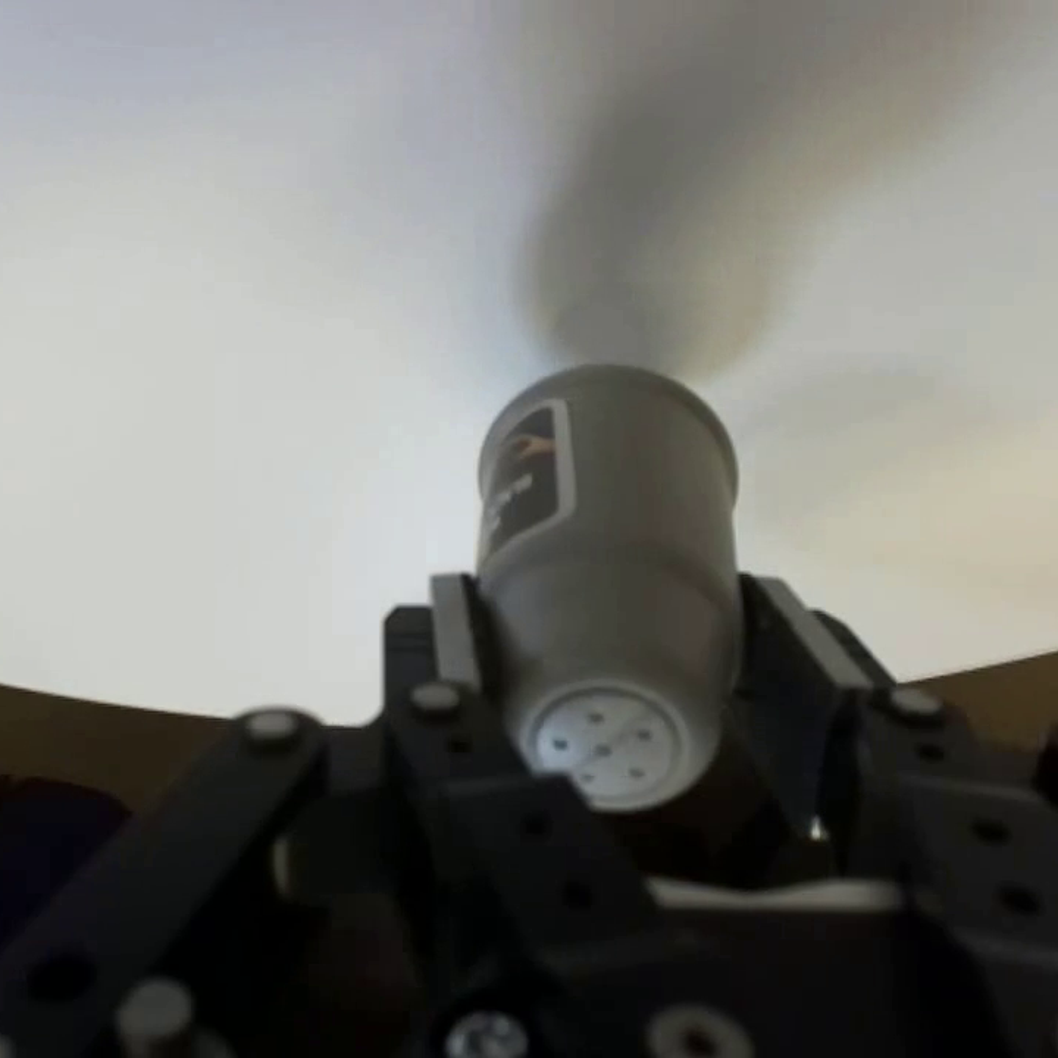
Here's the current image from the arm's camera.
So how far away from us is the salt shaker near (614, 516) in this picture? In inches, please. roughly 6.1 inches
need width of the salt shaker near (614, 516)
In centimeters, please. roughly 3.7 centimeters
